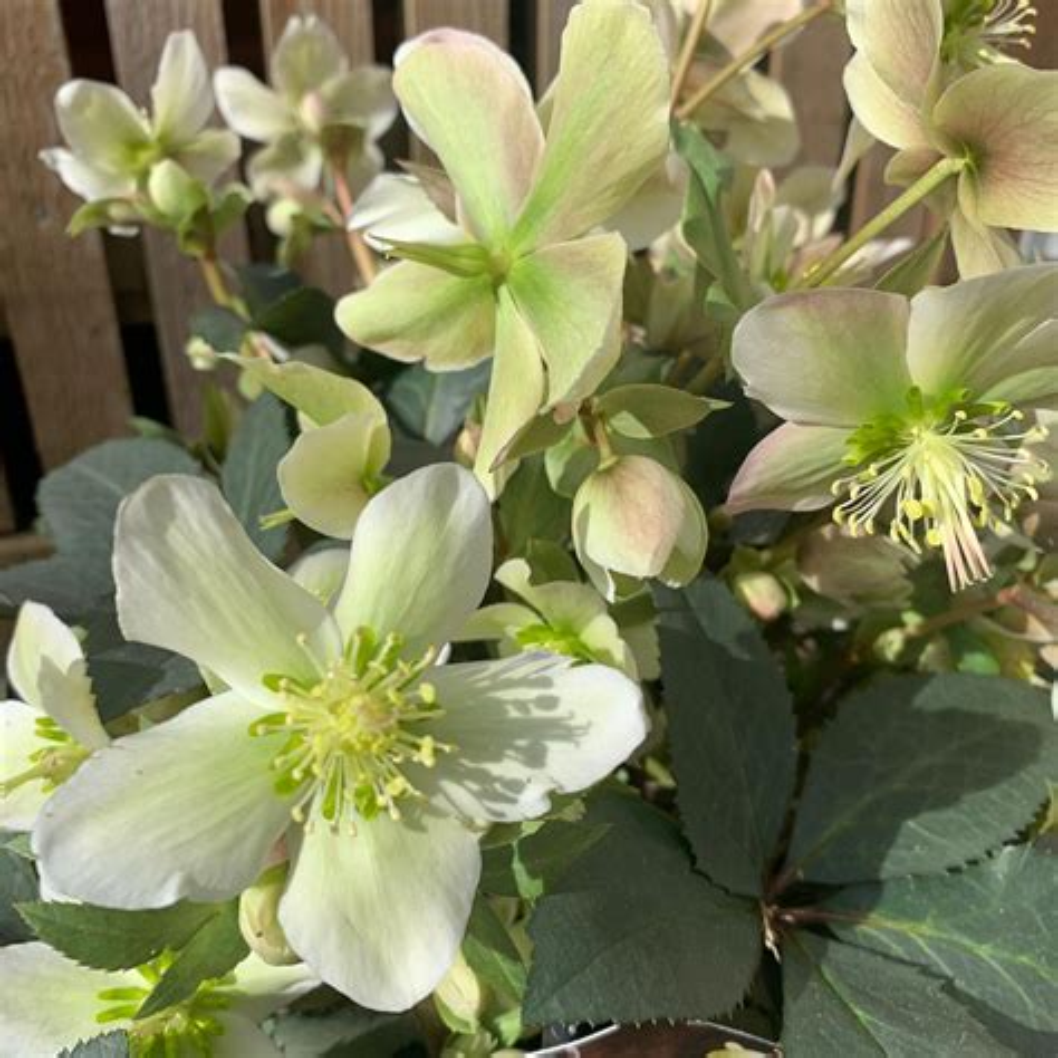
Query: Find the depth of the serrated leaf @ [726, 733]. I need it in cm. A rough figure will do. Digits only.
Result: 29
Query: how far away is the flower center @ [940, 478] from the camera in this shot
I need it in cm. A rough figure will do. Digits only.
Result: 26
Query: Could you figure out which of the green-tinged petal @ [168, 813] and the point at [735, 715] is farther away?
Result: point at [735, 715]
Query: I'd like the distance from the camera to the point at [320, 686]. I need it in cm. A rough figure will do. Digits only.
Result: 25
Query: Find the depth of the white hellebore flower @ [329, 733]. I need it in cm. A rough figure will do. Digits only.
Result: 24
Query: Could you check if the point at [362, 431] is closer to the camera than 13 cm? (yes/no)
Result: no
Query: If I'm looking through this camera, how far away is the point at [387, 563]? I need it in cm. A rough figure will do. Digits only.
Result: 24
